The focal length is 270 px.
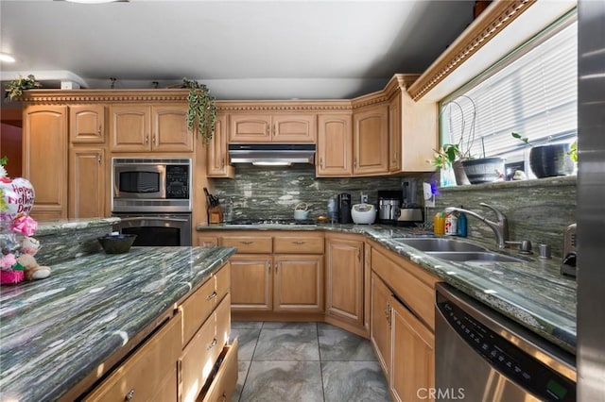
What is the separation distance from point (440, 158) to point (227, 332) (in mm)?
1968

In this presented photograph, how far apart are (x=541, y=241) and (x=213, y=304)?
1.63 m

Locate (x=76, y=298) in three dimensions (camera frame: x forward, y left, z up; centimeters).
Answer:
(79, 65, -28)

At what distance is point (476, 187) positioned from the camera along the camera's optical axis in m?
1.81

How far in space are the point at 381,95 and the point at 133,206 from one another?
2747 mm

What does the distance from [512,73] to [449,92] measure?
562 millimetres

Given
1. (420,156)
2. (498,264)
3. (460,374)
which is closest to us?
(460,374)

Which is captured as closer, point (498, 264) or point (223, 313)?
point (498, 264)

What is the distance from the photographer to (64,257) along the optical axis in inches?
50.1

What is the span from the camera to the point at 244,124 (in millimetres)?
3010

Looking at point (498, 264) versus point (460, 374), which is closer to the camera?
point (460, 374)

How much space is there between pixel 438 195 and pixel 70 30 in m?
3.47

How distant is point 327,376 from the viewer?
6.09ft

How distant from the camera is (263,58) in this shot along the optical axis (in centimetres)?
278

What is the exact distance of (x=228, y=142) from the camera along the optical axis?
2998mm

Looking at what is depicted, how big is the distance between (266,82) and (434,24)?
1838 millimetres

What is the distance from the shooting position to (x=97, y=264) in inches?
47.0

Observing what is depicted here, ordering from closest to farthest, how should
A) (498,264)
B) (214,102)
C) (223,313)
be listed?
(498,264), (223,313), (214,102)

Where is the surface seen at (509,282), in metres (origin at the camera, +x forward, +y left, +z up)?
(0.89, -0.67, -0.27)

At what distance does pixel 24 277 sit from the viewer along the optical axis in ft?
3.20

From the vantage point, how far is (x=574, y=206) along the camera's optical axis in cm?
119

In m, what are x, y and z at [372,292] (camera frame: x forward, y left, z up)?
(2.12, -0.55, -0.71)
